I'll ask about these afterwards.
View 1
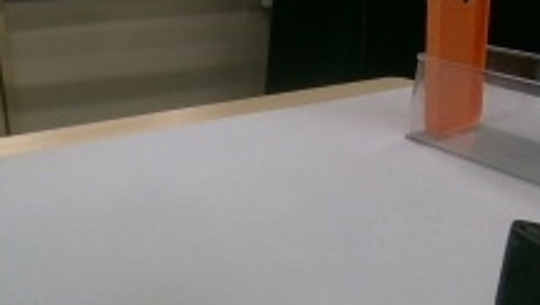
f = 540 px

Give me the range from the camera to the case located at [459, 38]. approximately 19.9 in
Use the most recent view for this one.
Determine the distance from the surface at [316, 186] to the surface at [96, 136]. approximately 9.2 in
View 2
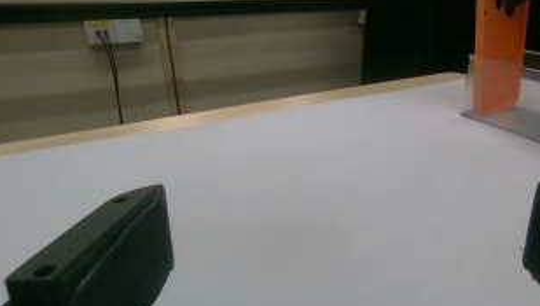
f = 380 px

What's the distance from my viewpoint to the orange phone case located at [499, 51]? approximately 17.3 in
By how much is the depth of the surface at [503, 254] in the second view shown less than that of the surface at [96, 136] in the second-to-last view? 11.3 in
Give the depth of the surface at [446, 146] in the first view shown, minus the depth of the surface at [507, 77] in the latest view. 3.6 in
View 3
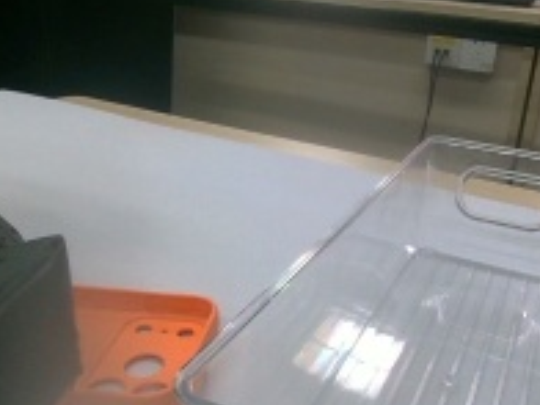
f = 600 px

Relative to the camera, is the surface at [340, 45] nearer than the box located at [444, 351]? no
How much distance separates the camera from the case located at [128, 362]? approximately 10.3 in
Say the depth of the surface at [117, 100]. approximately 63.3 in
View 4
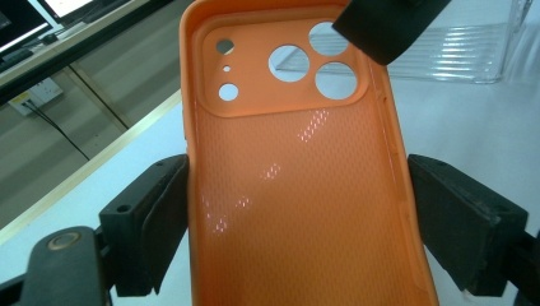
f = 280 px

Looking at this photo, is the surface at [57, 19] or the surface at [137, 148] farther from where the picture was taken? the surface at [57, 19]
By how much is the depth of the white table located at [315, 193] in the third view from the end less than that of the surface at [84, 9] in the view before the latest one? 49.1 in
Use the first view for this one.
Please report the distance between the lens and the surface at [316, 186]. approximately 15.8 in
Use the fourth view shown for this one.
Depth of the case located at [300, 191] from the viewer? approximately 3.6 in
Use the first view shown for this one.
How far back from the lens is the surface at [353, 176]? approximately 16.8 in
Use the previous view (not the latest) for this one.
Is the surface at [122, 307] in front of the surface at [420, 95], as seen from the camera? yes
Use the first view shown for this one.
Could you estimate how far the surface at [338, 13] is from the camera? approximately 65.0 in
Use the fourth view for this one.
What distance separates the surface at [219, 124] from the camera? approximately 3.7 in
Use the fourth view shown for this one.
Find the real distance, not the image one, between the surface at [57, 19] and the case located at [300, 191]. approximately 71.9 in
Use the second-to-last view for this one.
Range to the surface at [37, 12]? approximately 63.4 in
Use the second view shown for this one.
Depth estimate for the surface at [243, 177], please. approximately 13.1 in
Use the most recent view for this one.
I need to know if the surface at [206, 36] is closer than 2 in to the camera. no
